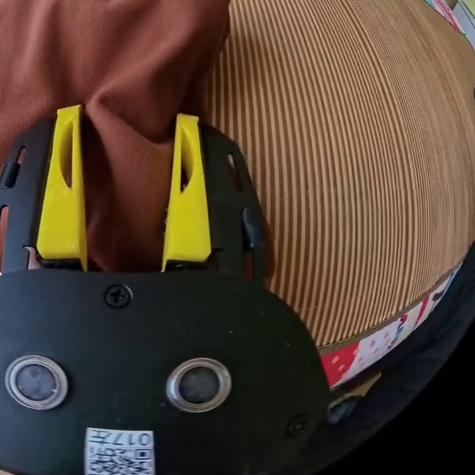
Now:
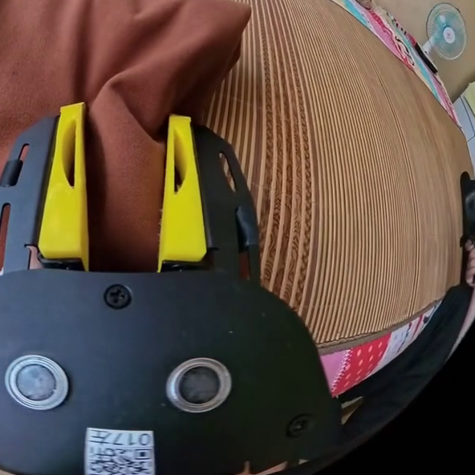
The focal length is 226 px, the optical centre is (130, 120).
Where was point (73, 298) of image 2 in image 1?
on the gripper
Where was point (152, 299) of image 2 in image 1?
on the gripper
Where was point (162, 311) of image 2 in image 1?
on the gripper
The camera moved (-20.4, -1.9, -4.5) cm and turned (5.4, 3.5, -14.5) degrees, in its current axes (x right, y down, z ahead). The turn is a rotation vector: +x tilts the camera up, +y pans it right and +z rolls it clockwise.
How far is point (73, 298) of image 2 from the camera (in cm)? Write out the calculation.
Match in image 1: it moves with the camera, so can't triangulate
Depth ≈ 4.5 cm
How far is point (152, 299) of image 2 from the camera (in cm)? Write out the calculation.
Match in image 1: it moves with the camera, so can't triangulate
Depth ≈ 4.5 cm
